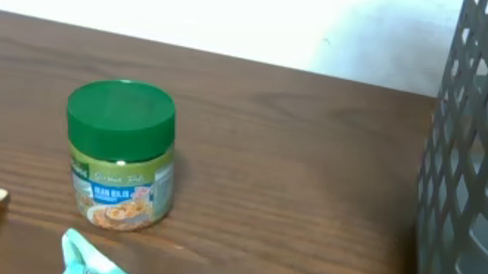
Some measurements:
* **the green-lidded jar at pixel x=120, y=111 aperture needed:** 2.4 inches.
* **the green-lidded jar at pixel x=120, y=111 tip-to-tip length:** 3.9 inches.
